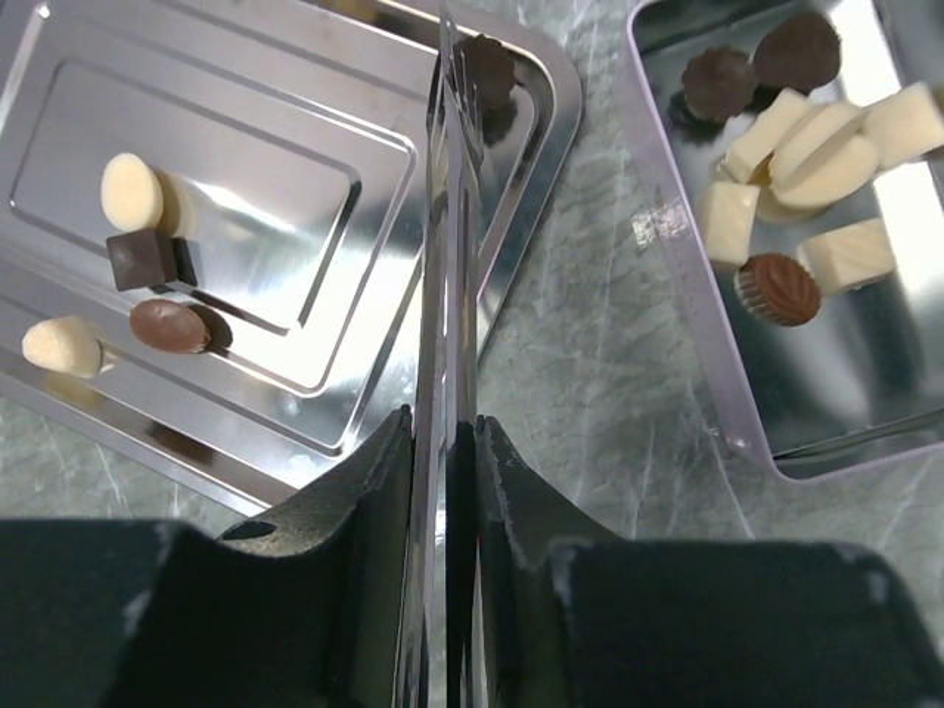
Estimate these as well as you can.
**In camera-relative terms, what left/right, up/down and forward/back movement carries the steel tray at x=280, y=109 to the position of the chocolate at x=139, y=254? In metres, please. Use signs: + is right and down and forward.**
-0.064, 0.073, -0.011

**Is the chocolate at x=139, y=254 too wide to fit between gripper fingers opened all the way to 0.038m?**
no

